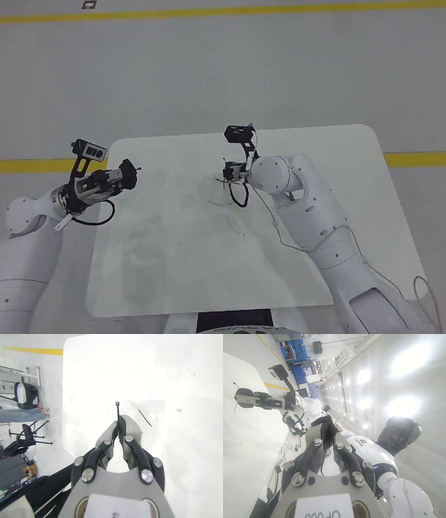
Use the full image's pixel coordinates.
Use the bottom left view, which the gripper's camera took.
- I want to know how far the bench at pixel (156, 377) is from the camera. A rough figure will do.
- Estimated at 0.20m.
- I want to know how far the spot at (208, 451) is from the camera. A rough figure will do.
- Estimated at 0.18m.
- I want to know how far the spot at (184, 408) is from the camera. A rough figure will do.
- Estimated at 0.19m.
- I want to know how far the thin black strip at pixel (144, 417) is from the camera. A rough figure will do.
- Estimated at 0.23m.
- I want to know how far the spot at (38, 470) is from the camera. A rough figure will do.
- Estimated at 3.16m.
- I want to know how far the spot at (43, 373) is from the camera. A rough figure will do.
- Estimated at 1.76m.
